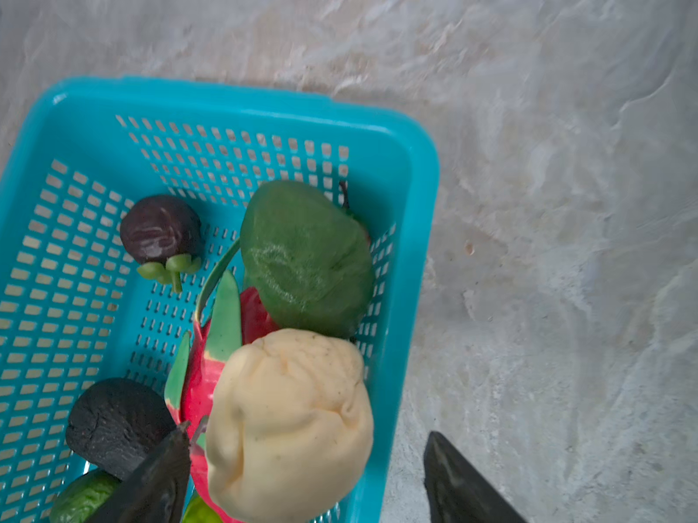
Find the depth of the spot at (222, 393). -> About 3.9 inches.
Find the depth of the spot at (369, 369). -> About 5.6 inches.
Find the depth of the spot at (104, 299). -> About 8.8 inches.
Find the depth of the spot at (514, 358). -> About 9.0 inches.
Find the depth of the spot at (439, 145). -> About 10.5 inches.
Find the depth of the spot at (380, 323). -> About 5.7 inches.
